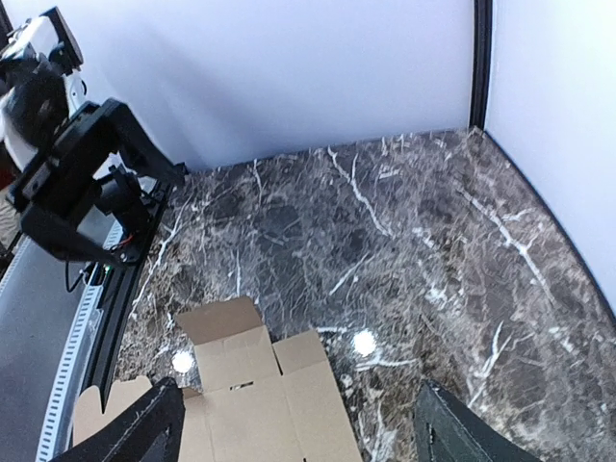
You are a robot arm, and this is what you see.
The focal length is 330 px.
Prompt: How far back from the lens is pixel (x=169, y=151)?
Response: About 0.748 m.

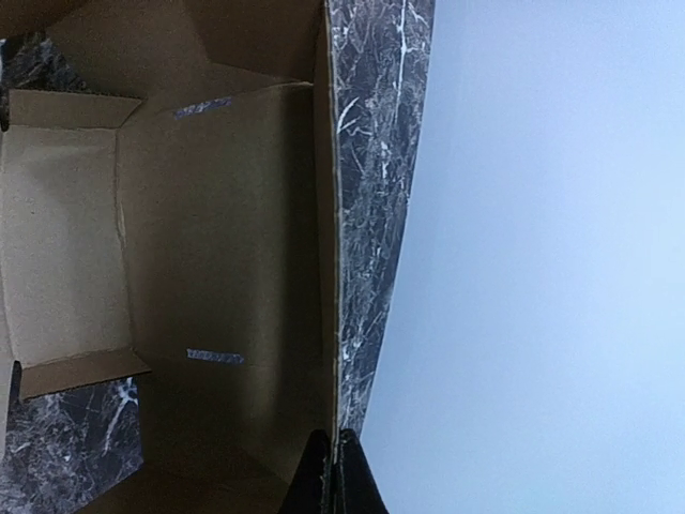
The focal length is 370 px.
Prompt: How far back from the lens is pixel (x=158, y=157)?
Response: About 0.161 m.

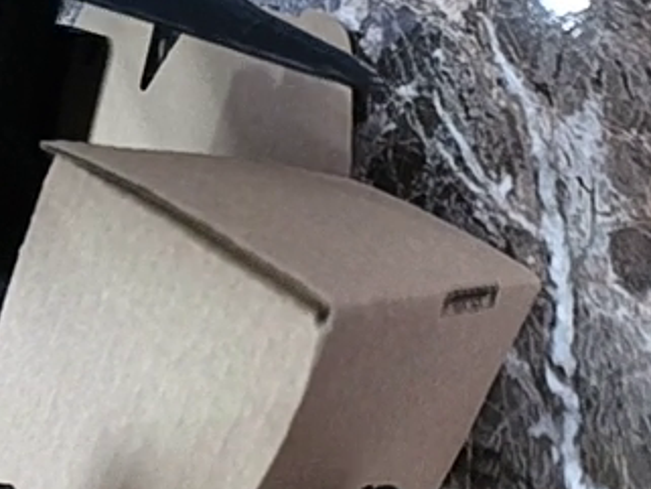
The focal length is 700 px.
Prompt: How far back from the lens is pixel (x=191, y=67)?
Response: About 0.239 m.

